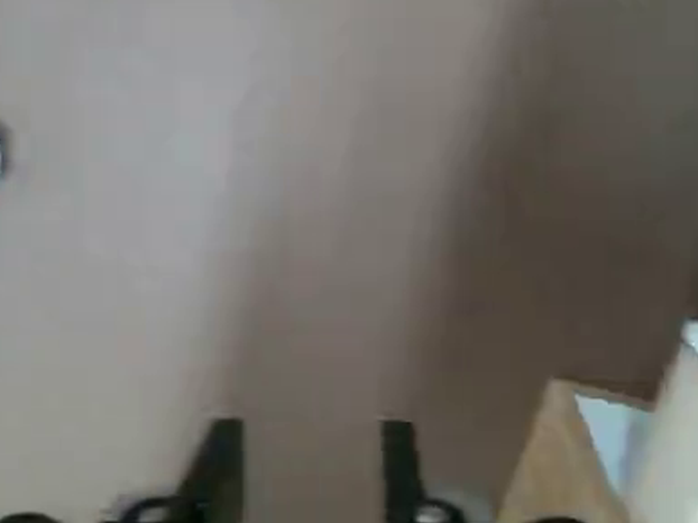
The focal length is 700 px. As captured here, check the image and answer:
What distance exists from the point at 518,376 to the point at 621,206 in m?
0.132

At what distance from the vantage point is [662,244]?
42.9 centimetres

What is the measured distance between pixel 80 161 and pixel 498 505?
0.377m

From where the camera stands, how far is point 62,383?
1.665 feet

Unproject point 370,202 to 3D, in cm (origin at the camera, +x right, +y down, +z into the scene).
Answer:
(1.4, -3.7, 43.5)

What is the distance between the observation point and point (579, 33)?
0.385m

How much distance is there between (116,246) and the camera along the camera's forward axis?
46.1 centimetres

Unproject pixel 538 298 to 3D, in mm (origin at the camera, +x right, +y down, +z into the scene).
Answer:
(122, 23, 450)

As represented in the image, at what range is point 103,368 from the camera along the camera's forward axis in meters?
0.499

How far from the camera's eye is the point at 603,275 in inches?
17.33

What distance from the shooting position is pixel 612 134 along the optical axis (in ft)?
1.330

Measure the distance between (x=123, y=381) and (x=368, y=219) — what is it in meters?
0.215

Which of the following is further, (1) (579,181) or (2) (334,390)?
(2) (334,390)

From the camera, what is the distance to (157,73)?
41.4 centimetres

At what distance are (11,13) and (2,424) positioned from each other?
30.0 cm

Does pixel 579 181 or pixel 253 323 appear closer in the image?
pixel 579 181

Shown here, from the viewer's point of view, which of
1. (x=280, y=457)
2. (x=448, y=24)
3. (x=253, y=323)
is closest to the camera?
(x=448, y=24)

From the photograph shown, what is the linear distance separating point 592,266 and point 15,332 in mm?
395

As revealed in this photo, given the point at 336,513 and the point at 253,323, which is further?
the point at 336,513

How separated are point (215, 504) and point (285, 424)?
0.387m

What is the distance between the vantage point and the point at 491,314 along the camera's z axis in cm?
45.7

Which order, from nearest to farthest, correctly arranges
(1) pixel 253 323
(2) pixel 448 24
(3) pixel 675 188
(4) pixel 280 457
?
(2) pixel 448 24, (3) pixel 675 188, (1) pixel 253 323, (4) pixel 280 457

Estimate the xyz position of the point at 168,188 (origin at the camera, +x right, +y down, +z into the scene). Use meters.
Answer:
(-0.114, -0.047, 0.442)
